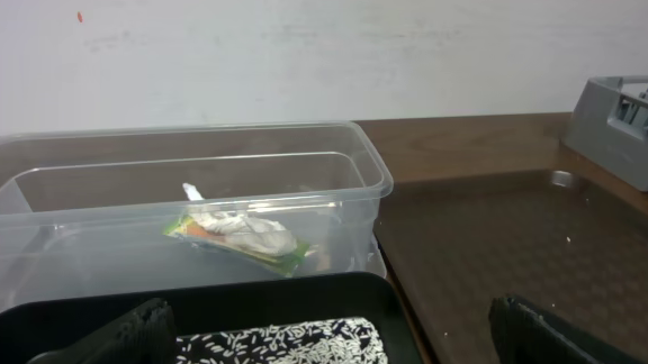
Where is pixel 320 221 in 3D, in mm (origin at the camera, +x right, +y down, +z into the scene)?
(-3, 29, 264)

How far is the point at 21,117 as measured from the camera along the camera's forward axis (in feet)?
1.748

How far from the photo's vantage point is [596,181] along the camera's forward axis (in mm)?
474

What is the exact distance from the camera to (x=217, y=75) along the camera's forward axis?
0.551m

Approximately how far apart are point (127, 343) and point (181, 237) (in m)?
0.180

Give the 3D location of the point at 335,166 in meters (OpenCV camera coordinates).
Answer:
(0.012, -0.016, 0.376)

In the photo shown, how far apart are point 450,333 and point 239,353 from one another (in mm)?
156

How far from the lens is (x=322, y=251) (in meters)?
0.285

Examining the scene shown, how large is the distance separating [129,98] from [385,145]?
1.267 ft

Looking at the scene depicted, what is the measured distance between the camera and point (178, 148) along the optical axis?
345 millimetres

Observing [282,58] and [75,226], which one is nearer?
[75,226]

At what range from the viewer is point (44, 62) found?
502 millimetres

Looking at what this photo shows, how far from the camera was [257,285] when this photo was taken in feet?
0.850

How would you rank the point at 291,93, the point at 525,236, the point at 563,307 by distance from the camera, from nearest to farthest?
1. the point at 563,307
2. the point at 525,236
3. the point at 291,93

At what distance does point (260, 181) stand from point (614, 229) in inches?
14.96

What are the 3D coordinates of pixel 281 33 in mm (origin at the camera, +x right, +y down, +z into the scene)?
(-62, -218, 536)

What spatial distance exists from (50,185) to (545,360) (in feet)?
1.308

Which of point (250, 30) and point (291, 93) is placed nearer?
point (250, 30)

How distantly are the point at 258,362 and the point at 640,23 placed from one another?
81.2 centimetres

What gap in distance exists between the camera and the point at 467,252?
1.147 ft

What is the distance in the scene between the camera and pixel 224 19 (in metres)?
0.514

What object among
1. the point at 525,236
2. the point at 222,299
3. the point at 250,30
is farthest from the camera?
the point at 250,30

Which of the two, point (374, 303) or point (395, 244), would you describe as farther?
point (395, 244)
